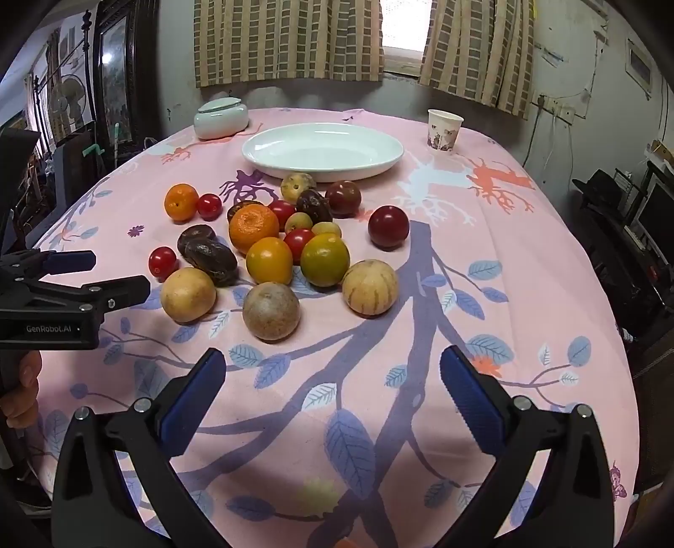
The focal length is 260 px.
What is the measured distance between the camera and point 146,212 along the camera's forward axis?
0.955ft

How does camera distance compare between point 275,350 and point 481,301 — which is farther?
point 481,301

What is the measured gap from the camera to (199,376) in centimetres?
8.2

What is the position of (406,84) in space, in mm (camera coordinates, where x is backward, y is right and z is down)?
(-848, 308, -810)

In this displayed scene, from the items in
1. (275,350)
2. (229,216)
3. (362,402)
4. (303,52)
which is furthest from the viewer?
(303,52)

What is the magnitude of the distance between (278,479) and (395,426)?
0.076m

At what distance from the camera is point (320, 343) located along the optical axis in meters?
0.175

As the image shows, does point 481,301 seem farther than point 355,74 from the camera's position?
No

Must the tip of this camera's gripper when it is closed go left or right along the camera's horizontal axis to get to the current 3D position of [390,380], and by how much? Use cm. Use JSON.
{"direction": "right", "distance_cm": 3.6}

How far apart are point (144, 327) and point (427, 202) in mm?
337

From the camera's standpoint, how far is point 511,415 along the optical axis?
5.7 cm

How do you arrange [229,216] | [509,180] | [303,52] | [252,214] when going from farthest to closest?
[303,52], [509,180], [229,216], [252,214]

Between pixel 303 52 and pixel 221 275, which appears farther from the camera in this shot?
pixel 303 52

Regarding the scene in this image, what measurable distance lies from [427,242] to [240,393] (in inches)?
8.65

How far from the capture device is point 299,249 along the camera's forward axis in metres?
0.217

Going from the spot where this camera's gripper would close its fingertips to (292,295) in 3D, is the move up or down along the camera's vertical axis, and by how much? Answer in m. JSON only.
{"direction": "up", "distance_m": 0.023}

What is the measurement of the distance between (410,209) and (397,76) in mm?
946

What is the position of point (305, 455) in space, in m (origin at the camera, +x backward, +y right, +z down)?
(-0.121, -0.016, 0.102)

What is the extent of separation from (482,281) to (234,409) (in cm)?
23.0

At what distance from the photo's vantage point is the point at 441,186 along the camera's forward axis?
0.339 metres

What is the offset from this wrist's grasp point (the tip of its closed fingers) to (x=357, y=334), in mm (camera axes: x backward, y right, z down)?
(-52, 15, 5)

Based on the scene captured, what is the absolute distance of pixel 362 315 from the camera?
192mm

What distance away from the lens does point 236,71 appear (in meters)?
0.861

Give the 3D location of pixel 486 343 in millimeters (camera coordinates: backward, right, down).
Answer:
(-170, 118, 53)

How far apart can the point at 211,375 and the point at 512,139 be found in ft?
4.327

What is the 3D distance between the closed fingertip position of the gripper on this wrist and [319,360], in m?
0.043

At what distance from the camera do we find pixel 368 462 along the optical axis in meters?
0.118
